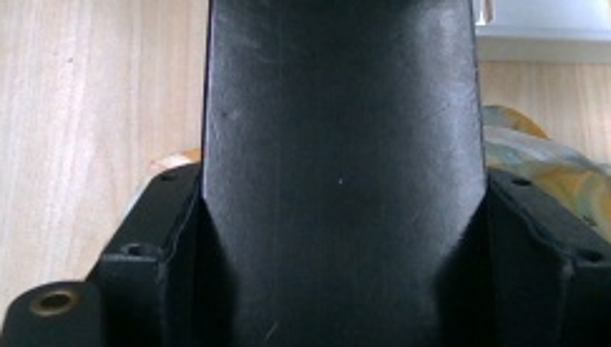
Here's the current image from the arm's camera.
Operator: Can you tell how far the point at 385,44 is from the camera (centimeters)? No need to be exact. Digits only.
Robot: 9
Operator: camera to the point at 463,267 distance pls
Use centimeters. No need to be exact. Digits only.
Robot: 9
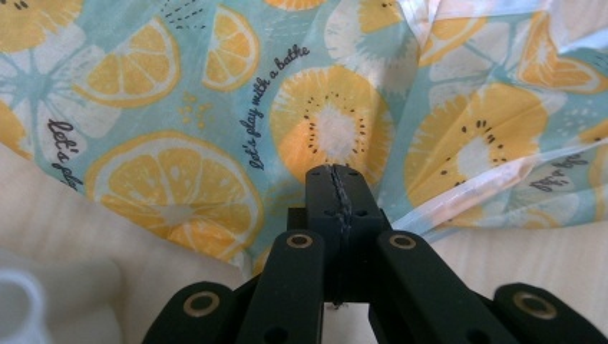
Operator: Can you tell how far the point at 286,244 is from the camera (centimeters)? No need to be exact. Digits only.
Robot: 7
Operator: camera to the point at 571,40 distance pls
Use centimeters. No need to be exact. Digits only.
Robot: 12
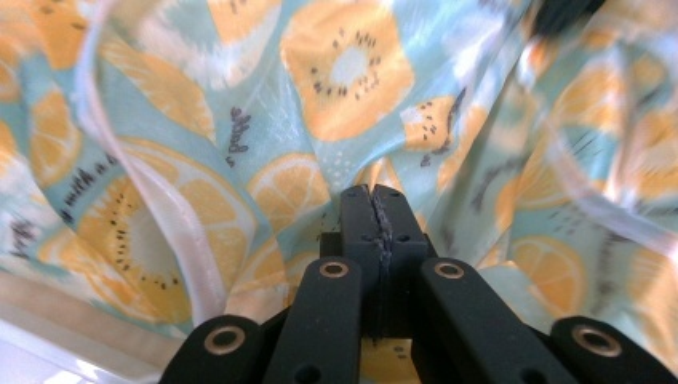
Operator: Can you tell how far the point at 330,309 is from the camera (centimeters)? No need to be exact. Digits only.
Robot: 6
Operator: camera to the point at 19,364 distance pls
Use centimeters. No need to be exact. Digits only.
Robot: 11
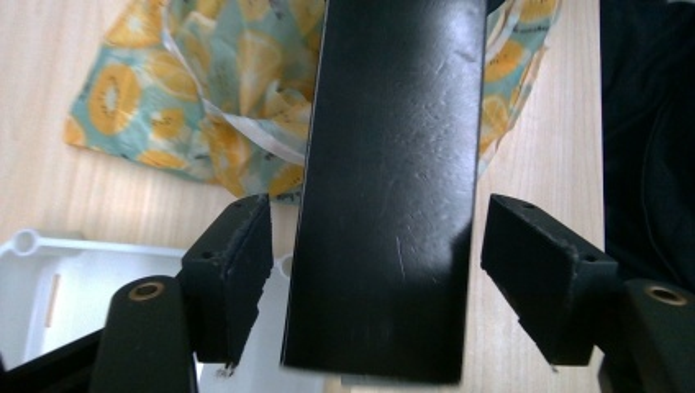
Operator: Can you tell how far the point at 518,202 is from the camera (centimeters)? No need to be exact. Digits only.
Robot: 9
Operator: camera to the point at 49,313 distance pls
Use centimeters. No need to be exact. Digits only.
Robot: 24
